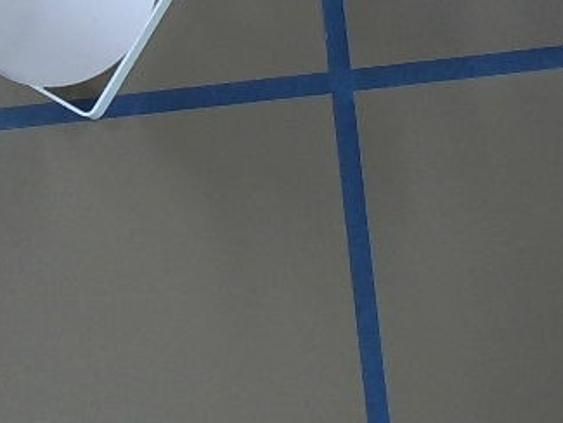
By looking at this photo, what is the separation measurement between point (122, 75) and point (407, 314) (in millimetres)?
167

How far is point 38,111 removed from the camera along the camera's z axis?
0.36 meters

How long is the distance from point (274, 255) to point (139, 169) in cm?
7.2

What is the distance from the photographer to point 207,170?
36.2 centimetres

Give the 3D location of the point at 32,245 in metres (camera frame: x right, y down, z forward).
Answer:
(-0.112, 0.015, 0.364)

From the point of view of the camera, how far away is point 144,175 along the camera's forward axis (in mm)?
363

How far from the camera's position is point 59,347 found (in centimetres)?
36.5

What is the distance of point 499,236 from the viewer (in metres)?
0.36

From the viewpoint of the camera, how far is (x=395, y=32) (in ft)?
1.18

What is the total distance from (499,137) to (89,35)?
0.629 ft

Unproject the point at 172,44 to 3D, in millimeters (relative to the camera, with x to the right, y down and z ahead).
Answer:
(-49, -76, 362)

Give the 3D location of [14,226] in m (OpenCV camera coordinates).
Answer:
(-0.120, 0.007, 0.364)

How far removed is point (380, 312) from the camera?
362mm

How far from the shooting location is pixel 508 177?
0.36m

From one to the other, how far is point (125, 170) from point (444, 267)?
150mm

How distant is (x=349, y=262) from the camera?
36.2 centimetres

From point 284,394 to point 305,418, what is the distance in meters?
0.01

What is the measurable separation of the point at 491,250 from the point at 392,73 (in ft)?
0.30
